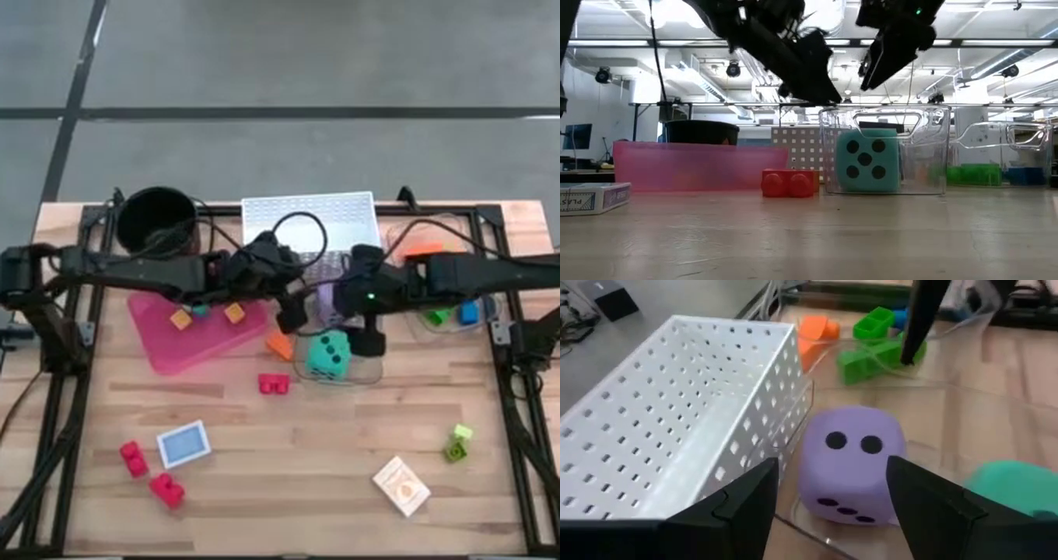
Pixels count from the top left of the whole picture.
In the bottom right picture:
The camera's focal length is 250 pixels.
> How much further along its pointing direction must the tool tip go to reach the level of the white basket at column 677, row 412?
Estimated 0.183 metres.
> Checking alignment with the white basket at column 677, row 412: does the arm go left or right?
I'd say left.
